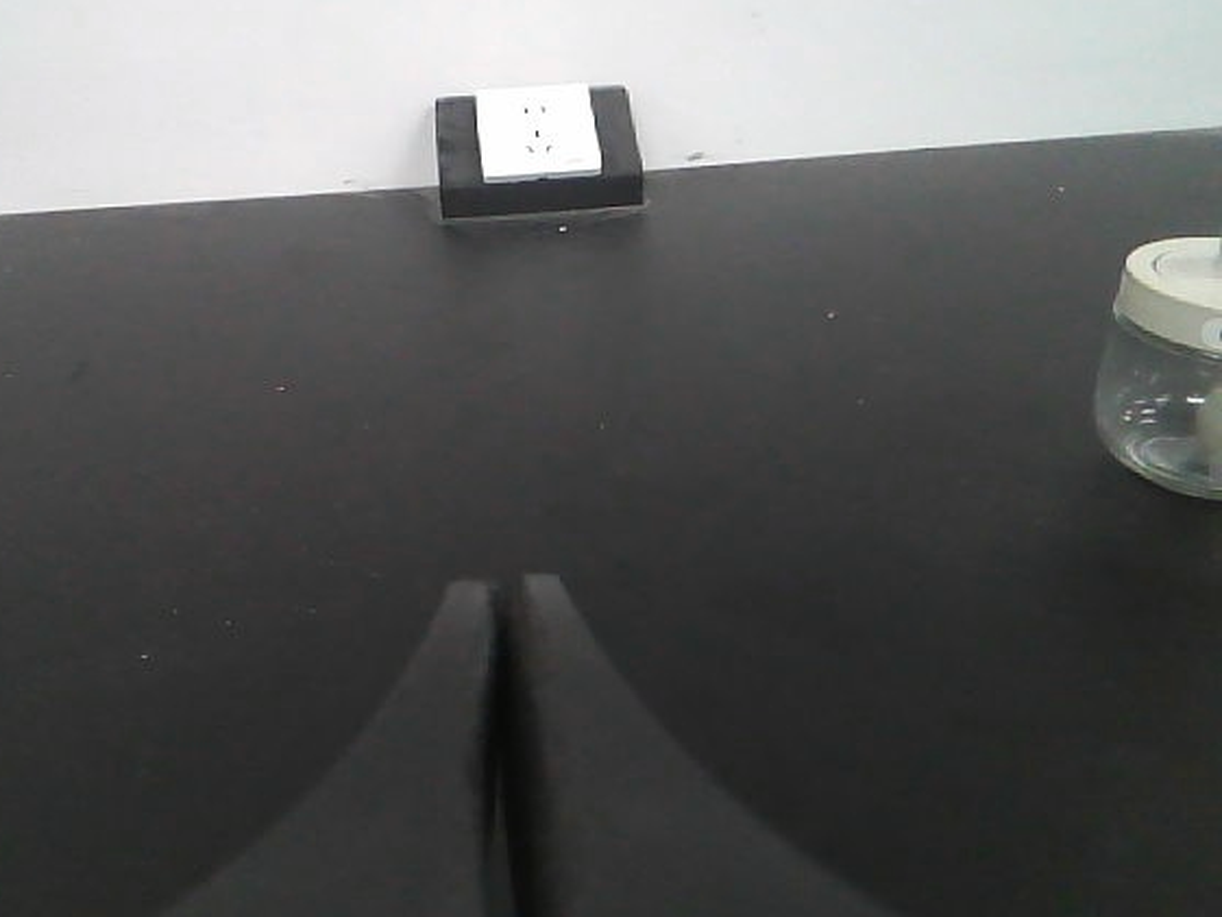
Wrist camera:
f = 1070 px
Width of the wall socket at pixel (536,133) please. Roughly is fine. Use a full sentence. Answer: Measured across, the wall socket at pixel (536,133) comes to 8 cm.
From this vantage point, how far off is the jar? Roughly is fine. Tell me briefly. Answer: The scene depth at the jar is 38 cm.
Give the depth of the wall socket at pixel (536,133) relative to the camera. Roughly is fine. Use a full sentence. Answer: The wall socket at pixel (536,133) sits 77 cm from the camera.
